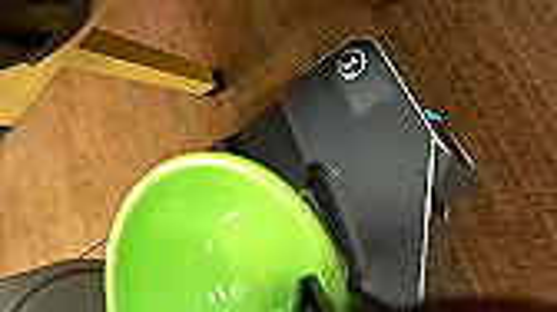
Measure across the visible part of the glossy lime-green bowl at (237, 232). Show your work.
True span ≈ 10.1 cm
Edges: (114, 232), (323, 232)
Span in pixels = 323 − 114 = 209 px
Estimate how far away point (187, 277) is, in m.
0.161
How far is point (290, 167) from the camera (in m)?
0.636
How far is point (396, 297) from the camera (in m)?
0.474
